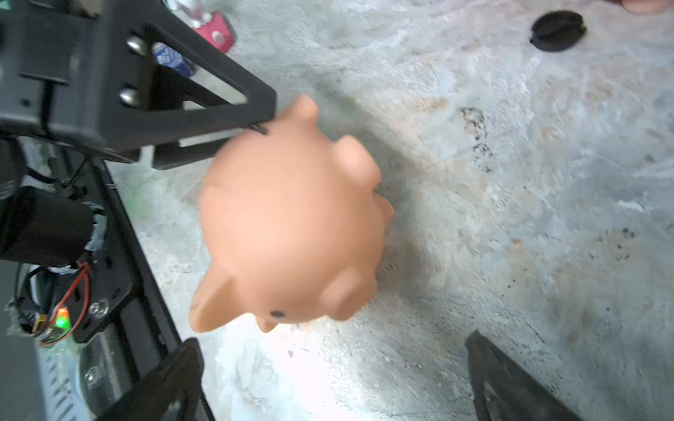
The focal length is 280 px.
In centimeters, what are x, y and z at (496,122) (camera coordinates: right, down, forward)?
(12.3, -6.4, 21.6)

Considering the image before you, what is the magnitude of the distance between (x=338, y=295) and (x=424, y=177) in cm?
12.2

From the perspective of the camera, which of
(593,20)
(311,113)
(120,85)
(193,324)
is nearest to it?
(120,85)

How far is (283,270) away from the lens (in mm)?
127

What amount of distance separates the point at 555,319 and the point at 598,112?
13.9 cm

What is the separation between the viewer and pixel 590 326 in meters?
0.165

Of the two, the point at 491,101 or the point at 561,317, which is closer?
the point at 561,317

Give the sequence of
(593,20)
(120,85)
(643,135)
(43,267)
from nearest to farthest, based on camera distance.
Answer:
(120,85) < (643,135) < (593,20) < (43,267)

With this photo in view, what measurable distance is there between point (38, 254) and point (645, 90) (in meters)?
0.498

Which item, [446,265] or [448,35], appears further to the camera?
[448,35]

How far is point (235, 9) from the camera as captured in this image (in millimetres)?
378

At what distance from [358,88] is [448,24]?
101mm

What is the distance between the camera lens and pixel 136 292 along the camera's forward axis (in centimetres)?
25.5

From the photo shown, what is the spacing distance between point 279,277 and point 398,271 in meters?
0.101

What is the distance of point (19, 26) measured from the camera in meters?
0.099

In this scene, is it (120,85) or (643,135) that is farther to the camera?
(643,135)

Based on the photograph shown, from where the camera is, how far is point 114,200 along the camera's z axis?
31.0cm

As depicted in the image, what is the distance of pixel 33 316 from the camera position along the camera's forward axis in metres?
0.271

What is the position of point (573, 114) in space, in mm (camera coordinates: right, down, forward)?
(171, -66, 203)

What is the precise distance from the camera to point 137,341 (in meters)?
0.241

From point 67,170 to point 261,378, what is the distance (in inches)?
14.13

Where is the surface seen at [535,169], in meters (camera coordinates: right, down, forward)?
(0.139, -0.027, 0.198)

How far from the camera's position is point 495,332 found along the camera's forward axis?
0.176 m
